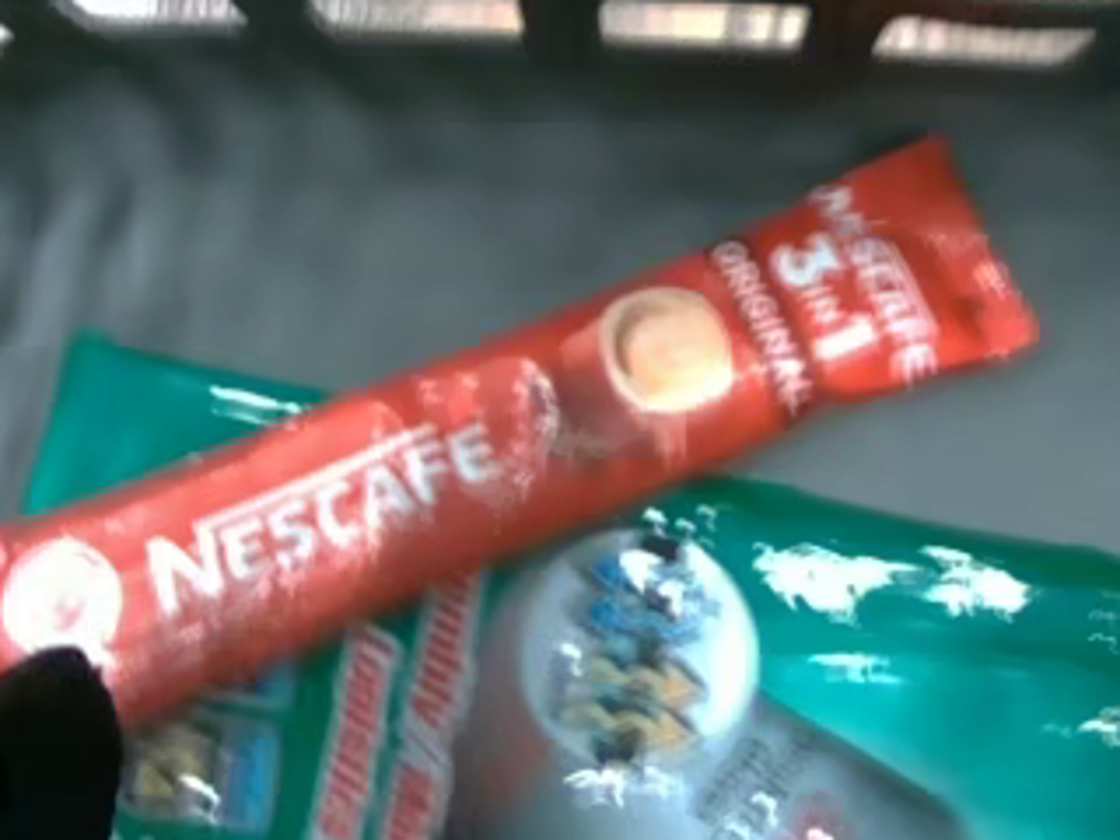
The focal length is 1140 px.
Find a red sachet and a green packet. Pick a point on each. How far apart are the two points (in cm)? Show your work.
Red sachet: pixel (194, 572), depth ≈ 14.9 cm
Green packet: pixel (932, 722), depth ≈ 16.3 cm
Offset in the image plane ≈ 10.3 cm
Depth offset = 16.3 − 14.9 = 1.4 cm
Total distance = √(offset in the image plane² + depth offset²) = √(10.3² + 1.4²) = 10.4 cm
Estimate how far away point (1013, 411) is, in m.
0.172
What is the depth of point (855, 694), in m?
0.163
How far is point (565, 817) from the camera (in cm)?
15.9
